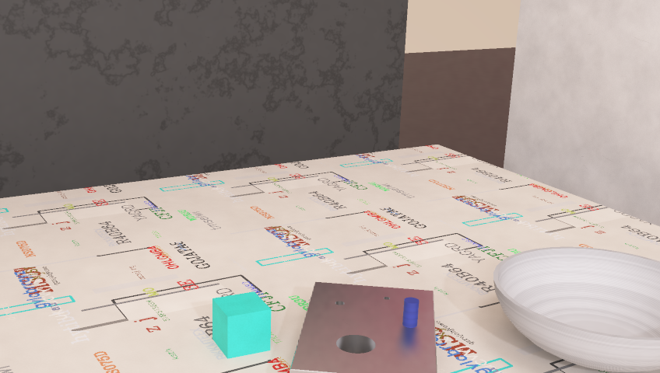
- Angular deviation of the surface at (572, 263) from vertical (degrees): 24
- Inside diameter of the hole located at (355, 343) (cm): 2.3
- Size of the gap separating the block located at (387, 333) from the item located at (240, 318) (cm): 2.1
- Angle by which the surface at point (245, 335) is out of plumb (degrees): 0
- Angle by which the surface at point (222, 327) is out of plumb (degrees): 0
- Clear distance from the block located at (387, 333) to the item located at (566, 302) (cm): 4.0
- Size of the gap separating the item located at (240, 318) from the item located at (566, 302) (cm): 14.3
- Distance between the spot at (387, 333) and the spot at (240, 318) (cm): 8.9
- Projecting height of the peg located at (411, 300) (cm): 1.6
